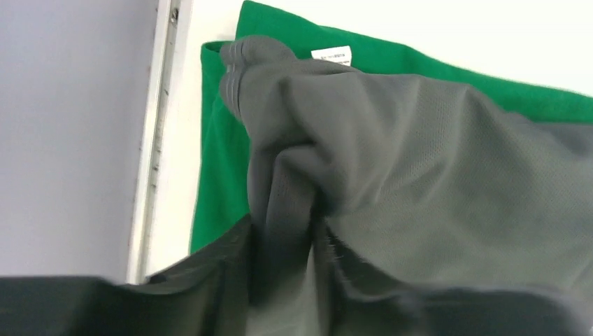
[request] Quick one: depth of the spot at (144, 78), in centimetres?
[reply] ~26.4 centimetres.
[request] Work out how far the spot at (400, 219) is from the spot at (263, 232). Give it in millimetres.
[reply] ~83 millimetres.
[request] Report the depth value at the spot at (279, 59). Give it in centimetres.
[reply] ~15.7 centimetres.
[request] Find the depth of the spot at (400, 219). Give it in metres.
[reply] ~0.168 metres.
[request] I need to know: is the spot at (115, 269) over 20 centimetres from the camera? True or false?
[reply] True.
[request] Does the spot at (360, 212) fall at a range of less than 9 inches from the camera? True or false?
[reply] True.
